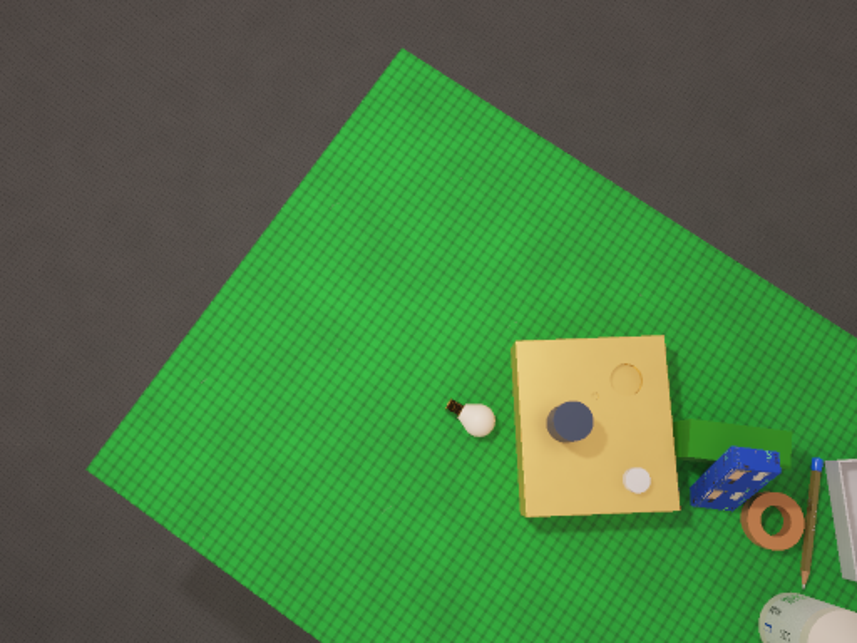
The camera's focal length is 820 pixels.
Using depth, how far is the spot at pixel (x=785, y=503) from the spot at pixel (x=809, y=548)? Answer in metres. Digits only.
0.05
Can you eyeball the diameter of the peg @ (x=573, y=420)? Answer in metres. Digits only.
0.04
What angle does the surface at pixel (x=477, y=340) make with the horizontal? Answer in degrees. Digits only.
0
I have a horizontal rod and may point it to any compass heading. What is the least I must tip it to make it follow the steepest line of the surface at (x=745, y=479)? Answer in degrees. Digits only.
70
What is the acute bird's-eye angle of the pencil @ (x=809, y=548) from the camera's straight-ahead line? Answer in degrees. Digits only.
10
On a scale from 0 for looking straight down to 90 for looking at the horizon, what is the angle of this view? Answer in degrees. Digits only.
10
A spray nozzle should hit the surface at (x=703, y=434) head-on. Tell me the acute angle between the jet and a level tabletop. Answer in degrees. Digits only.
90
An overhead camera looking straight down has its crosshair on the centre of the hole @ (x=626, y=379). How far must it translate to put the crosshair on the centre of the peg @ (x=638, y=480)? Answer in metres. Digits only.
0.10
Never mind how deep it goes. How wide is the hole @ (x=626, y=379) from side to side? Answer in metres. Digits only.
0.03
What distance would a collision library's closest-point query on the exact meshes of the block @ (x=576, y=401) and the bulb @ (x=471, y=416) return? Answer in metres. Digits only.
0.02
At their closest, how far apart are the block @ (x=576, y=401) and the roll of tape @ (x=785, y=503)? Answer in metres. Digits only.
0.08
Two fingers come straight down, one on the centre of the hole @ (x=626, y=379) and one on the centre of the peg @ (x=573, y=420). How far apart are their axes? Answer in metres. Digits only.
0.08
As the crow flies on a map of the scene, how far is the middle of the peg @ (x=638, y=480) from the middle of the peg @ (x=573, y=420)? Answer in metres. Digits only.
0.09
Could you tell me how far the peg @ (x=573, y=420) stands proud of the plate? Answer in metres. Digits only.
0.05
